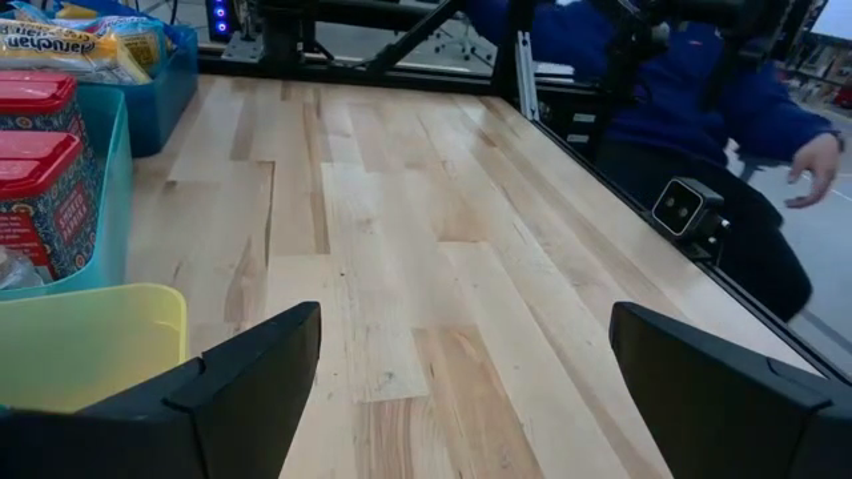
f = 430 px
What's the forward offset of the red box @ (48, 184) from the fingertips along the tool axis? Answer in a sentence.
Projected onto the approach axis, the distance from the fingertips to the red box @ (48, 184) comes to 111 mm.
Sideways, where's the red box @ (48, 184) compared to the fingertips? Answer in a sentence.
Measured sideways from the fingers, the position of the red box @ (48, 184) is 199 mm left.
